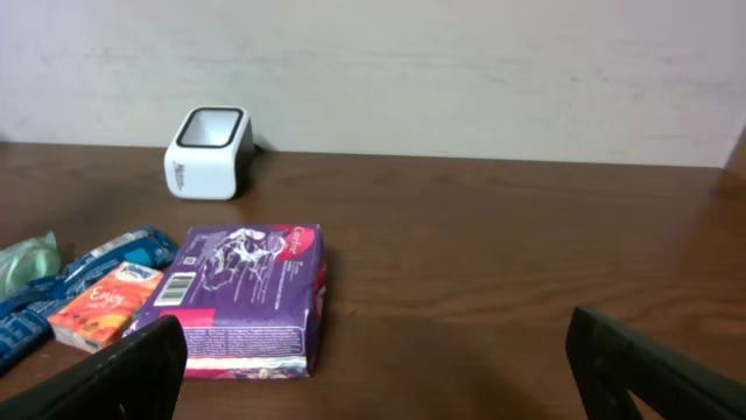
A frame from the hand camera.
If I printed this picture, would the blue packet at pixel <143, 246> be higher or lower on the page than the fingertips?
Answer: The blue packet at pixel <143, 246> is higher in the picture.
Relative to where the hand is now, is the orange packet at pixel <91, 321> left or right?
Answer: It's left for the orange packet at pixel <91, 321>.
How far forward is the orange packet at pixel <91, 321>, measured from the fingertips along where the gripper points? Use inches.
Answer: I'd say 5.5 inches.
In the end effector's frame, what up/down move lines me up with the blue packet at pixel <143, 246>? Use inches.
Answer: The gripper's vertical error to the blue packet at pixel <143, 246>, expressed in its own frame, is 4.1 inches down.
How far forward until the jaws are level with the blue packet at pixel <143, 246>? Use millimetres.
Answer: Looks like 228 millimetres.
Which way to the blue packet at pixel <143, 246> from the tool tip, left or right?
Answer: The answer is left.
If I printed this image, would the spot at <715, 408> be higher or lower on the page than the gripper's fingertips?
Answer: The spot at <715, 408> is lower in the image.
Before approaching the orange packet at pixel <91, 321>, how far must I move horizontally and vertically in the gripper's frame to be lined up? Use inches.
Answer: Go 8.0 inches to the left and 4.5 inches down.
